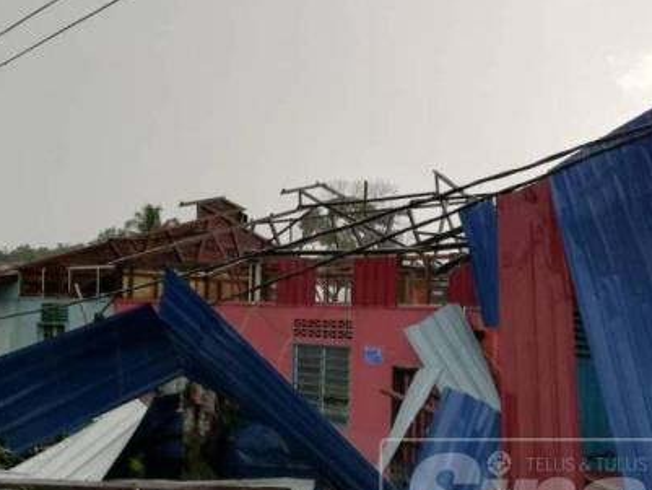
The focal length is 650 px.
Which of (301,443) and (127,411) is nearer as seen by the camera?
(301,443)

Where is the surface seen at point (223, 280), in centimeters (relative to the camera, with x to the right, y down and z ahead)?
(-212, 74, 1335)

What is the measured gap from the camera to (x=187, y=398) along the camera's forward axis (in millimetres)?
5531

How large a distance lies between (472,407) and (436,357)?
1.02 meters

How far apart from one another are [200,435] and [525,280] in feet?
9.76

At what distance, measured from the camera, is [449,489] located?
5501 millimetres

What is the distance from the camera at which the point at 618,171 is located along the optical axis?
15.1ft

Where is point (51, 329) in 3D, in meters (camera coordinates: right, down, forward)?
(-6.04, 1.86, 14.01)

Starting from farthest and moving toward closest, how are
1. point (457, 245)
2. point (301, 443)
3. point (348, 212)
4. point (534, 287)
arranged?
point (348, 212) > point (457, 245) > point (534, 287) > point (301, 443)

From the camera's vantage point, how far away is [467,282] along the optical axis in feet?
28.3

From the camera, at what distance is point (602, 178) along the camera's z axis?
15.3 ft

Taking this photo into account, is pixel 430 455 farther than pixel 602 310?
Yes

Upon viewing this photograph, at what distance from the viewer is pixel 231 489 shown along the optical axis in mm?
4246

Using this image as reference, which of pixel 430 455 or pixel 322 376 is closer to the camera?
pixel 430 455

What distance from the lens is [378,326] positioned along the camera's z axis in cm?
978

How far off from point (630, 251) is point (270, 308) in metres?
7.30

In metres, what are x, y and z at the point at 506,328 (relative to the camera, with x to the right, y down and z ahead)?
(1.44, 0.67, 5.27)

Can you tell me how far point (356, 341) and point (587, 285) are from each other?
5733 mm

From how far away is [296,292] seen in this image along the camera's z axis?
428 inches

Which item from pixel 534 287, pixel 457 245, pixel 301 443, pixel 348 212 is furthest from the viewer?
pixel 348 212

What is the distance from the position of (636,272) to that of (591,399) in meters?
3.65

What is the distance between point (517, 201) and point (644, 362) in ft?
5.08

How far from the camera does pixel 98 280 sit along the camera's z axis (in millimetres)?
14222
